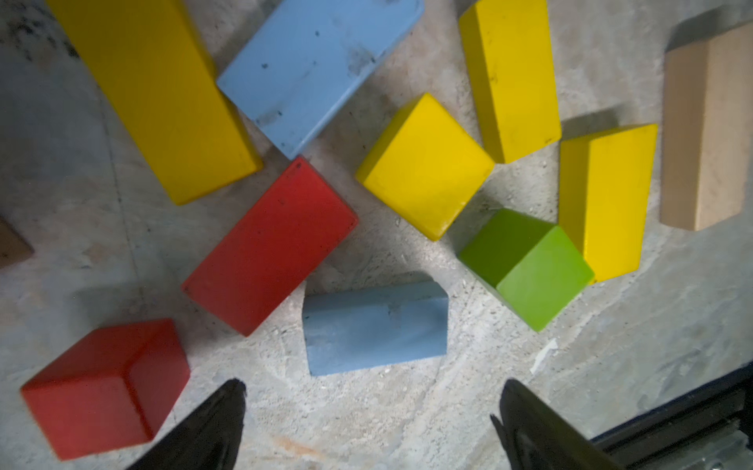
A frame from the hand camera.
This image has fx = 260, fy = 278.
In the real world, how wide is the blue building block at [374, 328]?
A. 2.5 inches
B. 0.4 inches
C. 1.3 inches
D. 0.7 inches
C
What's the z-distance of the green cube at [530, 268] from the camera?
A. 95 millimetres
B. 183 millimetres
A
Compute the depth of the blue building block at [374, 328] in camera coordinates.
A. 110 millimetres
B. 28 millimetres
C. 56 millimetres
A
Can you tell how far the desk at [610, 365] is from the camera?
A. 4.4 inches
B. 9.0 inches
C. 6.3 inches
C
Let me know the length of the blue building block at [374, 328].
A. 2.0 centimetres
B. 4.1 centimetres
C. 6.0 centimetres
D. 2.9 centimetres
C
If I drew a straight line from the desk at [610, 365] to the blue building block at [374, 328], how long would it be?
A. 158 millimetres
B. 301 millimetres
A
